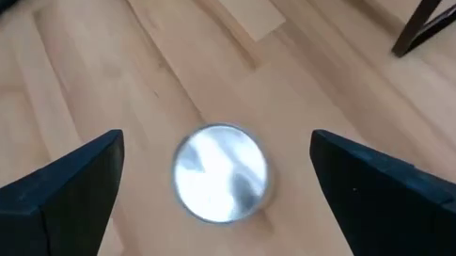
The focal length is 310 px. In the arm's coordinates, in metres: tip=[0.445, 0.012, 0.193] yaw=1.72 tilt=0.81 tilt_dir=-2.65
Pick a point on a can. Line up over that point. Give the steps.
Can: at (220, 171)
Where the gripper would land: (261, 173)
Error right in the picture: about -0.027 m
Error up in the picture: about 0.002 m
Picture right, in the arm's axes = (cos(yaw), sin(yaw)) = (cos(1.72), sin(1.72)) = (-0.149, 0.989)
Picture up, in the arm's axes = (-sin(yaw), cos(yaw)) = (-0.989, -0.149)
Move = error right * picture right + error up * picture up = -0.027 * (-0.149, 0.989) + 0.002 * (-0.989, -0.149) = (0.002, -0.027) m
Goal = tip + move = (0.445, 0.012) + (0.002, -0.027) = (0.447, -0.015) m
Length of the move = sqrt(0.002^2 + (-0.027)^2) = 0.027 m
Lined up to begin with (within 0.02 m)? 0.027 >= 0.02, so no
